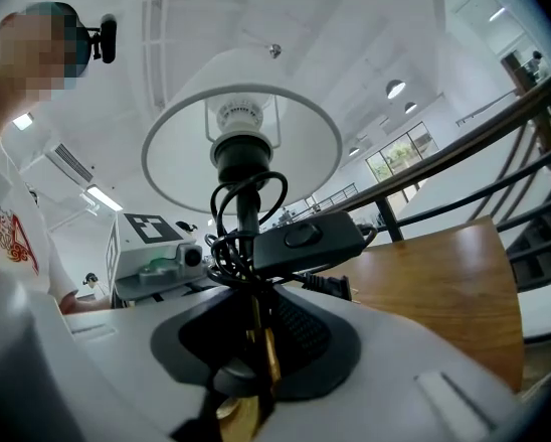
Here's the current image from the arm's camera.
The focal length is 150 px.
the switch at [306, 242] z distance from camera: 10.4 centimeters
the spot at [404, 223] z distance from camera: 71.4 centimeters
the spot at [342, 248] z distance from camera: 10.0 centimeters
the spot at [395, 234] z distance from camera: 76.1 centimeters
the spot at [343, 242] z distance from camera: 10.2 centimeters
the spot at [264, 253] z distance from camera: 10.5 centimeters
